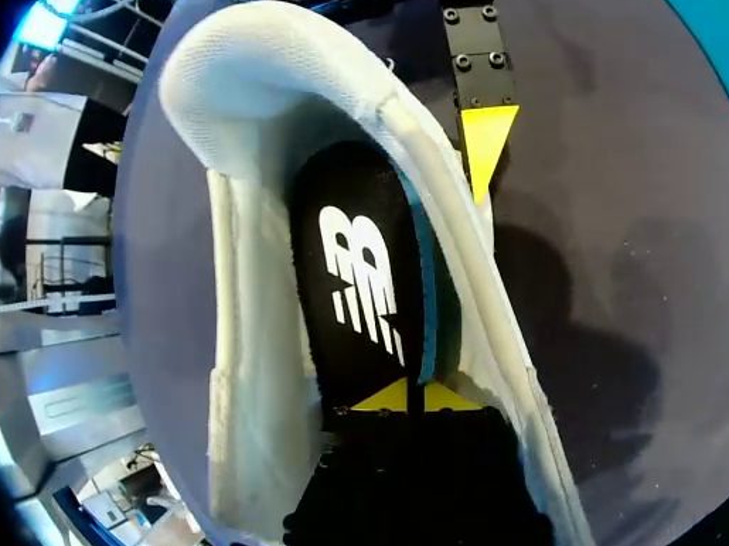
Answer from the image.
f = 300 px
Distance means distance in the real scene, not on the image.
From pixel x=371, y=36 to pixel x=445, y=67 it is 6.0cm.
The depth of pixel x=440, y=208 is 6.0cm.
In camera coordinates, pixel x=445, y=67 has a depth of 13.2cm.
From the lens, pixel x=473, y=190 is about 9.7cm away.
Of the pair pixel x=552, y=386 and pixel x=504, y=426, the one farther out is pixel x=552, y=386.
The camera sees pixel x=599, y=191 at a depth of 10.5cm.
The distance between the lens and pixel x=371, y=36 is 15.0cm.
